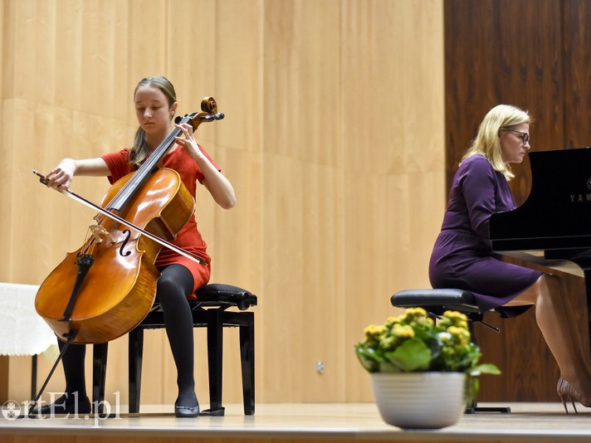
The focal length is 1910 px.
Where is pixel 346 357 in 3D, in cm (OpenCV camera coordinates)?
(32, 87, 1211)

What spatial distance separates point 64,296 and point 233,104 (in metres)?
5.77

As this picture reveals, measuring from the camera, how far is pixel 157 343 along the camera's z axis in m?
10.2

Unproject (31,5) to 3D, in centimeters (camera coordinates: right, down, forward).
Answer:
(-129, -105, 930)

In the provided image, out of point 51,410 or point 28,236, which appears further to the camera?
point 28,236

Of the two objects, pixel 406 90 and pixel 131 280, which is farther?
pixel 406 90

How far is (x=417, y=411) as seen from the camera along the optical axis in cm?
420

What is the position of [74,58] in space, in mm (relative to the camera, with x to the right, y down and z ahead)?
(-1115, -822, 9613)

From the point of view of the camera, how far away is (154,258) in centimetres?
571

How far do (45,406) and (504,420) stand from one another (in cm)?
147

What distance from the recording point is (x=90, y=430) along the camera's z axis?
4.65 metres

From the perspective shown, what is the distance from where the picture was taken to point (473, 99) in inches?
460

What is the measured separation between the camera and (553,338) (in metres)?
6.42

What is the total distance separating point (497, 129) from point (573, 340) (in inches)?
38.7

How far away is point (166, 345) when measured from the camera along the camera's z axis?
10265mm

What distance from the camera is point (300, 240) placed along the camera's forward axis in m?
11.7

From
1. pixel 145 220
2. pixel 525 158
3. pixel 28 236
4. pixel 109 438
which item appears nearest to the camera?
pixel 109 438

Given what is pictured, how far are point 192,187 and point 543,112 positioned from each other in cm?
526

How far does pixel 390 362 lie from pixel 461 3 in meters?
7.83

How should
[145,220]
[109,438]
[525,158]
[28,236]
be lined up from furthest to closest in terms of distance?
[525,158] > [28,236] > [145,220] > [109,438]

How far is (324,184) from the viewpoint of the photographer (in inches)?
475

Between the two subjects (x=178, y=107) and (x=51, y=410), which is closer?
(x=51, y=410)

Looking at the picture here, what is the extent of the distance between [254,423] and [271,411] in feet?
9.12
